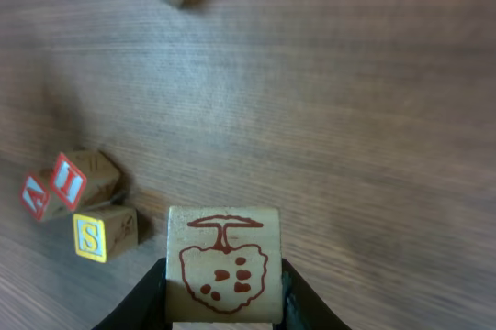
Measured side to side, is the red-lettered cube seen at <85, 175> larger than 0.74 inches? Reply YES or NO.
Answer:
YES
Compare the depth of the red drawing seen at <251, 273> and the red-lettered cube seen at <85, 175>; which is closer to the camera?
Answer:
the red drawing
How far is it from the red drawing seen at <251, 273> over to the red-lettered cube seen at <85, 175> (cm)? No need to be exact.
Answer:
15 centimetres
